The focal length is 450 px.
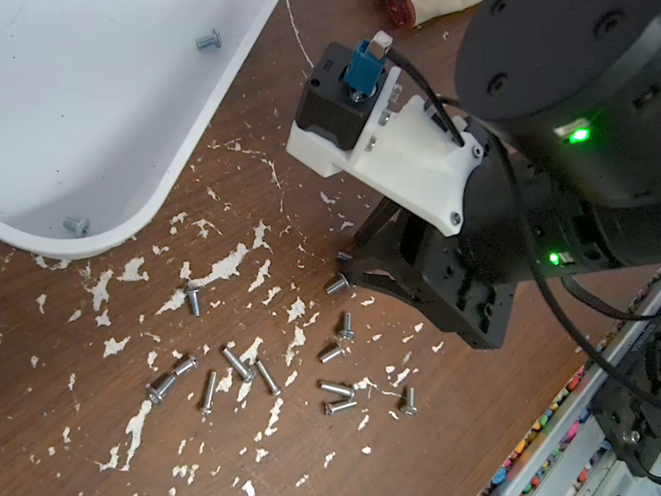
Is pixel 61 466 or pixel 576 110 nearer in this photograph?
pixel 576 110

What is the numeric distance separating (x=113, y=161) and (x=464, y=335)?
20.8 centimetres

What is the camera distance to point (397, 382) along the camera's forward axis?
0.314 meters

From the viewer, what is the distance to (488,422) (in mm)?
347

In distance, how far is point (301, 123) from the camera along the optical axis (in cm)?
20.3

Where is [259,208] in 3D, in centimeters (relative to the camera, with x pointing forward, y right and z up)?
(28.9, -4.8, 2.4)

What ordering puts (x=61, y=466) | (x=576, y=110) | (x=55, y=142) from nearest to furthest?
(x=576, y=110) → (x=61, y=466) → (x=55, y=142)

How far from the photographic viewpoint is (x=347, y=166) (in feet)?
0.680

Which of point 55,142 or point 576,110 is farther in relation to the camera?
point 55,142

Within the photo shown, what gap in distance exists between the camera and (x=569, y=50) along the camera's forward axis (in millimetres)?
121

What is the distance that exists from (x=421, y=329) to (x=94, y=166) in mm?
240

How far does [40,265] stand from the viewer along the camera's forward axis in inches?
8.45

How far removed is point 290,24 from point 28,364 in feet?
0.901

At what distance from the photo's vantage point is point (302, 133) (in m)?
0.207

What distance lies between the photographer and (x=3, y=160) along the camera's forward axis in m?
0.214

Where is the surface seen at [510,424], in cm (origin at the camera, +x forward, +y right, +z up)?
(35.8, 13.1, -12.5)

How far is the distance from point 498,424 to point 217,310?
0.228 metres
